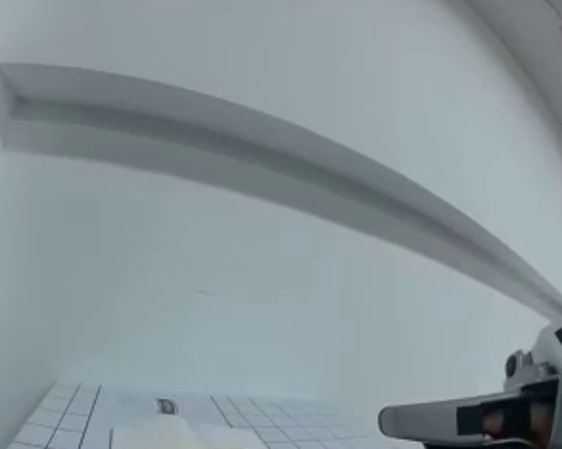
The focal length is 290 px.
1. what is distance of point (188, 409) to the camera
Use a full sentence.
From where the picture was taken, point (188, 409) is about 54 cm away.
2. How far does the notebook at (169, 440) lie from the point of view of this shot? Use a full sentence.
Seen from the camera, the notebook at (169, 440) lies at a depth of 38 cm.
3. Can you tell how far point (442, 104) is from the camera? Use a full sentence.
Point (442, 104) sits 114 cm from the camera.
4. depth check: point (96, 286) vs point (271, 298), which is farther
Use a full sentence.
Of point (96, 286) and point (271, 298), the more distant from the viewpoint is point (271, 298).
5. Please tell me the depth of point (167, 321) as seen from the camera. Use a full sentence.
By my estimate, point (167, 321) is 65 cm from the camera.
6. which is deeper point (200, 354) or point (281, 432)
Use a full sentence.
Depth comparison of point (200, 354) and point (281, 432): the farther is point (200, 354).
